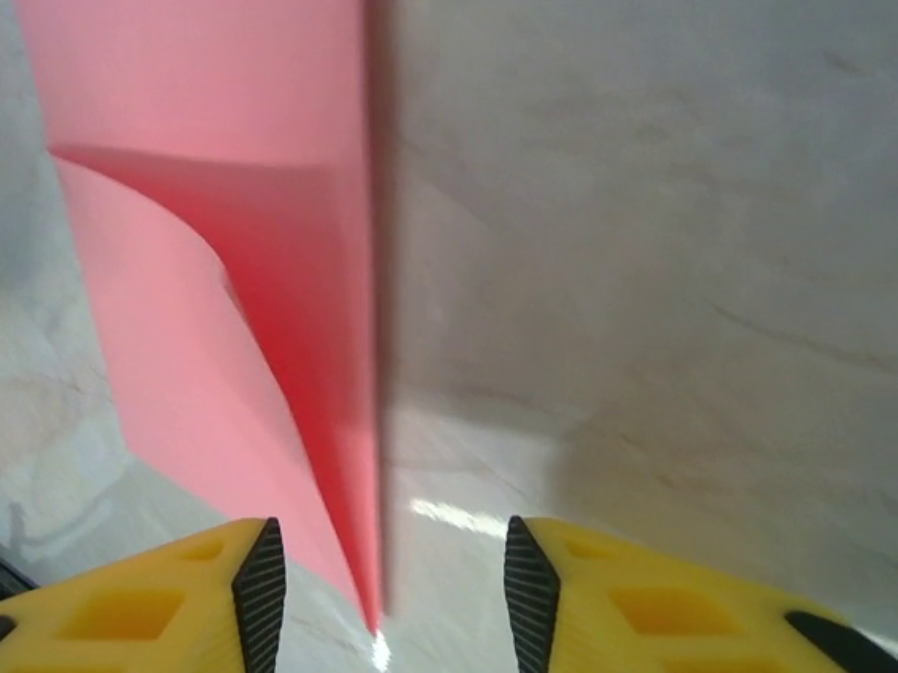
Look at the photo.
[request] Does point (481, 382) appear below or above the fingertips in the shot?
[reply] In the shot, point (481, 382) is above the fingertips.
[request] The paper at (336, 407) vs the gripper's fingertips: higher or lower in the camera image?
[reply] In the camera image, the paper at (336, 407) appears higher than the gripper's fingertips.
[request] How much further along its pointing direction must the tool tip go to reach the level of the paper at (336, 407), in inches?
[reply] 1.3 inches ahead.
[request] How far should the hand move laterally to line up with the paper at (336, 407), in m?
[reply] Probably 0.011 meters left.
